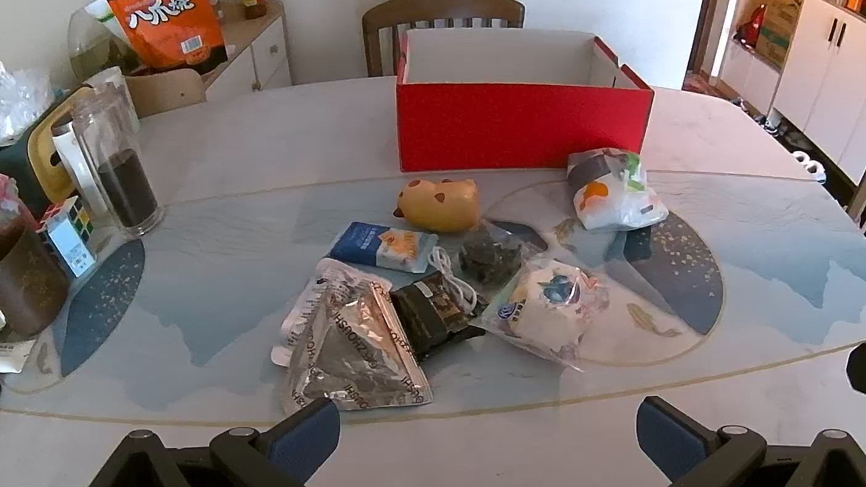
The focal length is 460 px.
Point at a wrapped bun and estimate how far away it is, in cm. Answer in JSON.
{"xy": [546, 307], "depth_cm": 31.6}
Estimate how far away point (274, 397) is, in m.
0.306
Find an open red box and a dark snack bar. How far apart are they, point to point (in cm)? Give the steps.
Open red box: pixel (521, 131), depth ≈ 47.2 cm
Dark snack bar: pixel (431, 315), depth ≈ 32.9 cm
Gap in the image plane ≈ 20.3 cm
Depth gap = 47.2 - 32.9 = 14.3 cm
Total distance = sqrt(gap in the image plane^2 + depth gap^2) = sqrt(20.3^2 + 14.3^2) = 24.8 cm
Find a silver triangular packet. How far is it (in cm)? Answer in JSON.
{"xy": [354, 356], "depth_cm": 29.5}
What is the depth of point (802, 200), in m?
0.528
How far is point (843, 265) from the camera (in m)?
0.443
